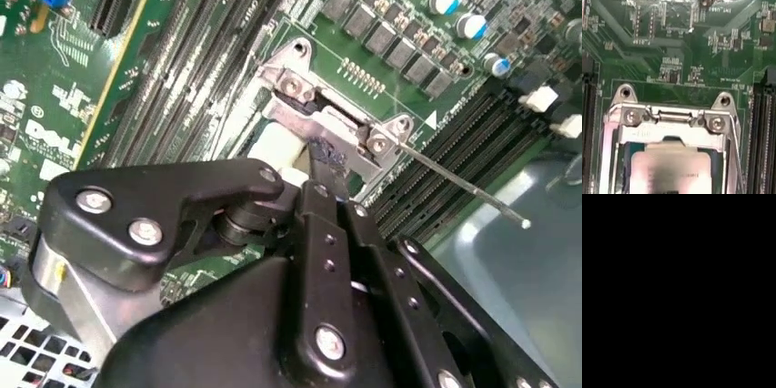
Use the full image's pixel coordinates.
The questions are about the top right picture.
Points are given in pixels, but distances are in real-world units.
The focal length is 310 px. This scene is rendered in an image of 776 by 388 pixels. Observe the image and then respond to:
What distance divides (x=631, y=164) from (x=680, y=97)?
0.045 metres

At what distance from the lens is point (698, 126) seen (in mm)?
171

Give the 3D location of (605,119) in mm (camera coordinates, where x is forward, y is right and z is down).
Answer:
(168, -40, 12)

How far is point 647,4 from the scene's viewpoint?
0.563 ft

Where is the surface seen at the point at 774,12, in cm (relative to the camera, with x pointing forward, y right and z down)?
(18.0, 5.4, -4.8)

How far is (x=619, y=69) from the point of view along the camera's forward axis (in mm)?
171

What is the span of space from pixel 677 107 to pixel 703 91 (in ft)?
0.058

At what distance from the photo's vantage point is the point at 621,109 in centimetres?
16.7

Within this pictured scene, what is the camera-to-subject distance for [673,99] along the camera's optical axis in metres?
0.175

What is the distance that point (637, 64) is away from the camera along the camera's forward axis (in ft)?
0.564

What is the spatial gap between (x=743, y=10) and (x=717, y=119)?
6.3 centimetres

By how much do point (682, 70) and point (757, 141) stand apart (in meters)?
0.057

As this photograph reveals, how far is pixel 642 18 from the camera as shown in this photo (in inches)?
6.75

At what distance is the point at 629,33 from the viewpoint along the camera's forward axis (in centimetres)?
17.1

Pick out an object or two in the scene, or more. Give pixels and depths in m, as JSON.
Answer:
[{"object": "two-screw bracket", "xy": [668, 116], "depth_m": 0.169}]
